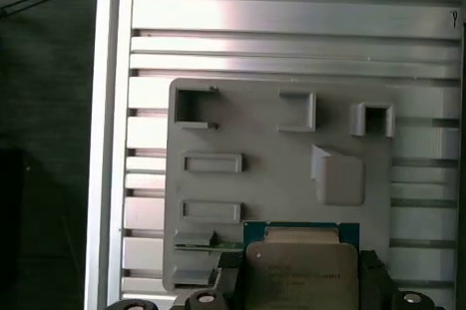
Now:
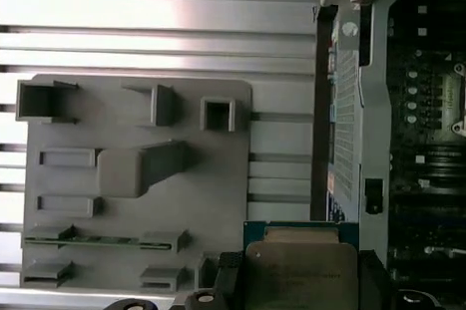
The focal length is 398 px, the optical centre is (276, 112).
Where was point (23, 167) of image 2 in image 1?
[161, 173]
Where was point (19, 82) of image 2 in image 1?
[173, 86]
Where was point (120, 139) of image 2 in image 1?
[263, 144]
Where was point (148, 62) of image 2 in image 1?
[288, 66]
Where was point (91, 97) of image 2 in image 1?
[231, 101]
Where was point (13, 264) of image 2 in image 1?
[152, 270]
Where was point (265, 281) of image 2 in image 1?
moved
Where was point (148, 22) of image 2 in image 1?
[287, 26]
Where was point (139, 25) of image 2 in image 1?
[278, 29]
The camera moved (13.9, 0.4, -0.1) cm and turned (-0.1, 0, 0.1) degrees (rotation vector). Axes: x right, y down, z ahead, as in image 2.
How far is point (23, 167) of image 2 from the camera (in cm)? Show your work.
Same point in image 1: (161, 173)
Lens distortion: small
Corrected for the turn = (161, 173) rotated by (0.1, 0, -0.1) degrees = (161, 172)
Parallax in x = 161 - 23 = 138 px
Pixels from centre = 161 - 276 = -115 px
Depth = (focal length * move right - pixels from centre * move ahead) / parallax = (398 * 13.9 - (-115) * (-0.1)) / 138 = (5532.2 - 11.5) / 138 = 5520.7 / 138 = 40.0 cm
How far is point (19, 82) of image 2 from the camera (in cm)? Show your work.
Same point in image 1: (173, 86)
Lens distortion: small
Corrected for the turn = (173, 86) rotated by (0.1, 0, -0.1) degrees = (173, 85)
Parallax in x = 173 - 19 = 154 px
Pixels from centre = 173 - 276 = -103 px
Depth = (focal length * move right - pixels from centre * move ahead) / parallax = (398 * 13.9 - (-103) * (-0.1)) / 154 = (5532.2 - 10.3) / 154 = 5521.9 / 154 = 35.9 cm
